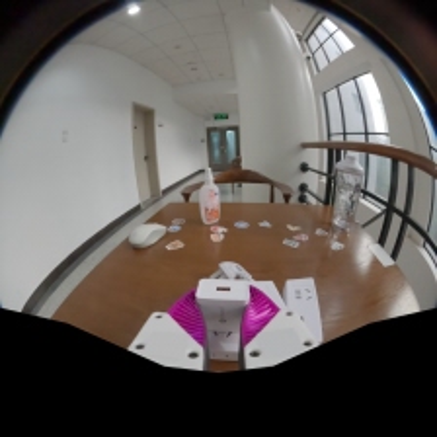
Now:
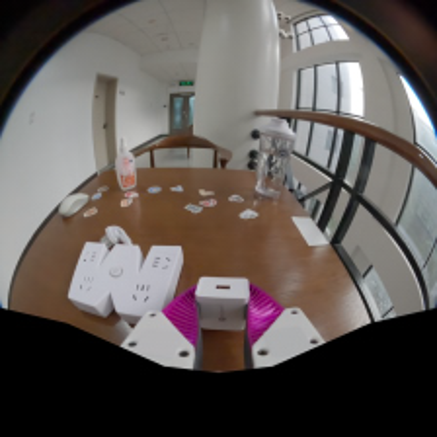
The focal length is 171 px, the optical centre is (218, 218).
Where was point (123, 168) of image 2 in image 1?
[209, 201]
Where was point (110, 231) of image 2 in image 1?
[226, 266]
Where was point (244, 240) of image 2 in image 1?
[344, 269]
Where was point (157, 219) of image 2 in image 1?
[261, 255]
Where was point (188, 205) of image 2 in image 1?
[285, 240]
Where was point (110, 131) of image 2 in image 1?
[151, 164]
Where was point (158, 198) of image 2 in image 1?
[249, 233]
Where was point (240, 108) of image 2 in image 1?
[288, 141]
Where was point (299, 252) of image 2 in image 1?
[380, 272]
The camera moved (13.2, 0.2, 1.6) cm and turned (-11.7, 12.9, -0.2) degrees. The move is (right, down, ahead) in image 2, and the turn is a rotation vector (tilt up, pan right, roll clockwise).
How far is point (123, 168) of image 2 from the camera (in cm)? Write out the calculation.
Match in image 1: (209, 201)
Lens distortion: too large to triangulate
Depth by eye ≈ 38.5 cm
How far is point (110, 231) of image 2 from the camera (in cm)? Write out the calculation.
Match in image 1: (226, 266)
Lens distortion: too large to triangulate
Depth by eye ≈ 23.6 cm
